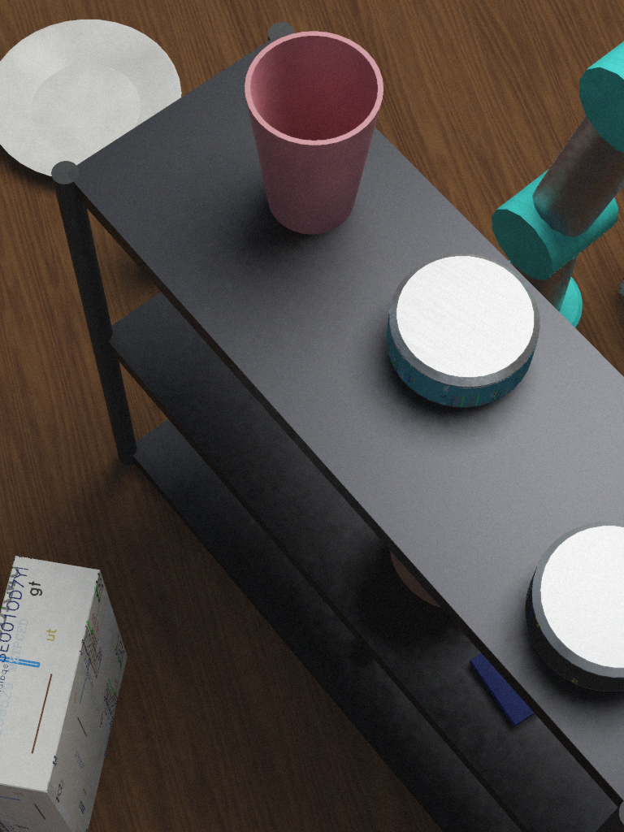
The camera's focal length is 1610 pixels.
The distance between the lens and the can at (462,330) is 0.90 meters.
The distance between the lens and the plate at (80,90) is 1.53 meters.
The distance between the lens and the cup at (313,107) is 0.94 meters.
The distance between the lens and the surface at (621,367) is 1.42 meters.
